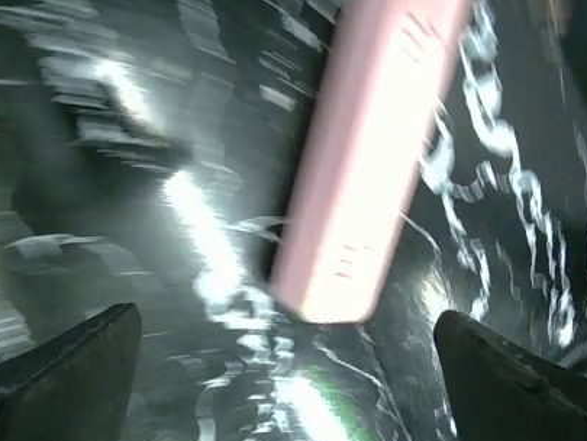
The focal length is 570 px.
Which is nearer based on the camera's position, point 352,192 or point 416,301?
point 352,192

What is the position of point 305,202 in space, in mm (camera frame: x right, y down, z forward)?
(5, -8, 246)

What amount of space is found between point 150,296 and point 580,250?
11.22 inches

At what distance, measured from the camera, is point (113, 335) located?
12.7 cm

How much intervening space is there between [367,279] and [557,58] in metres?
0.172

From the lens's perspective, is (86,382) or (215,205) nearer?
(86,382)

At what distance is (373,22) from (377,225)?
3.45 inches

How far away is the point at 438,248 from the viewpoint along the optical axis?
319 millimetres

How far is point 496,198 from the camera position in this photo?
32.8 cm

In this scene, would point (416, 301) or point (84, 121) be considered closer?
point (84, 121)

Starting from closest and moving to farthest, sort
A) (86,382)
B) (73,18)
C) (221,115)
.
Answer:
(86,382)
(73,18)
(221,115)

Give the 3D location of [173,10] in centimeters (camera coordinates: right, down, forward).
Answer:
(-4.7, -8.2, 22.4)

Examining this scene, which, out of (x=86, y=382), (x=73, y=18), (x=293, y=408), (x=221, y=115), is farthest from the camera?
(x=293, y=408)

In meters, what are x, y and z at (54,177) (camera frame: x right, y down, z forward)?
(-0.093, -0.017, 0.221)

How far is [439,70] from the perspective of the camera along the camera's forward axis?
254mm

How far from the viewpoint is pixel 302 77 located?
255mm

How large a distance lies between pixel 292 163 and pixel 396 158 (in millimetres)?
48

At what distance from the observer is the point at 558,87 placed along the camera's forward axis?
32.6 cm

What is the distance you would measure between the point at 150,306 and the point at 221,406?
0.229 ft

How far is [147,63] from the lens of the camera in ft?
0.738

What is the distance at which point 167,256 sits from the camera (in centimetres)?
25.0

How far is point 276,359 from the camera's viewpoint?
11.42 inches

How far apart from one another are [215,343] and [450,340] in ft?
0.514
